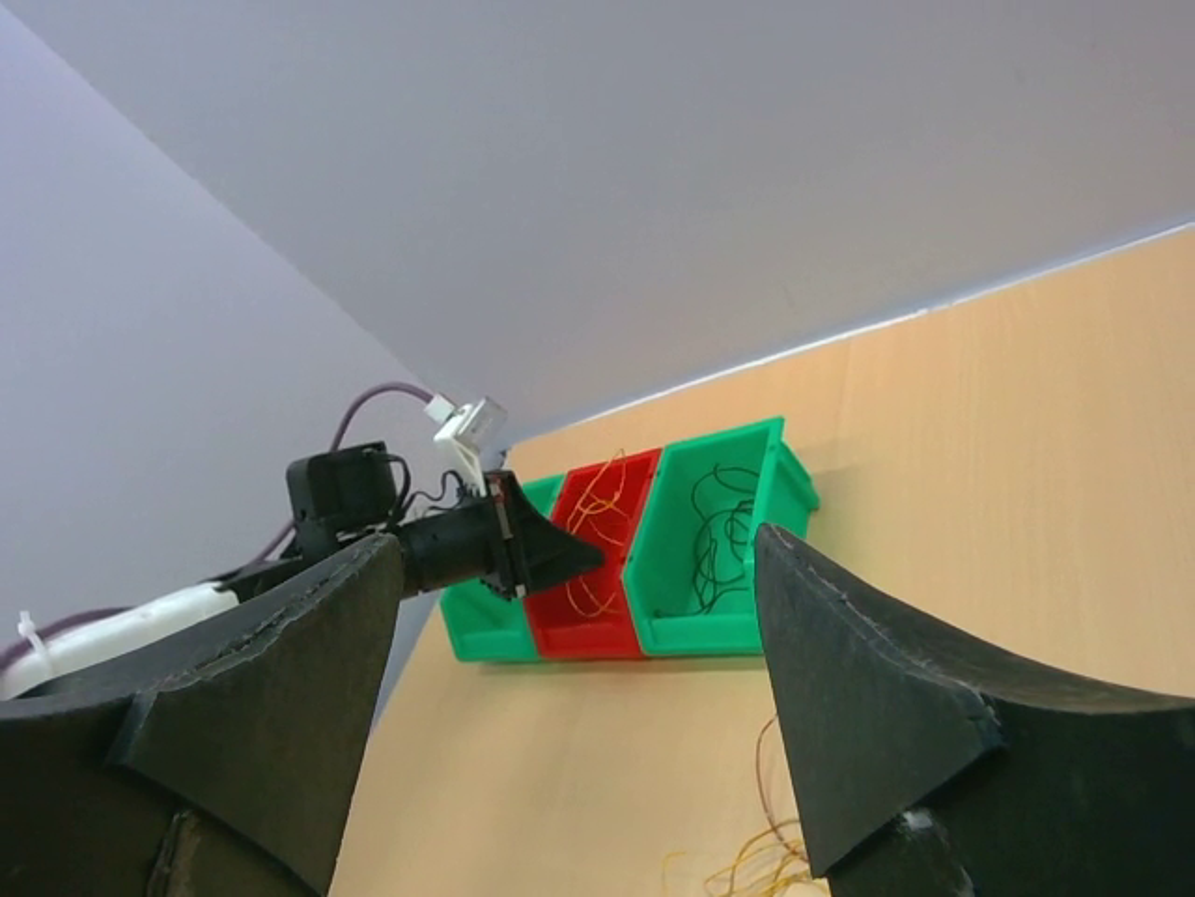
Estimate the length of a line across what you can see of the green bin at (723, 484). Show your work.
Physical span: about 19.5 cm
Edge pixels: (683, 655), (758, 422)
Span in the image = sqrt((758 - 683)^2 + (655 - 422)^2) = 245 px
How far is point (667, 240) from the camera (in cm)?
72.9
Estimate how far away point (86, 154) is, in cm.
76.0
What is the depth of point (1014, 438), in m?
0.54
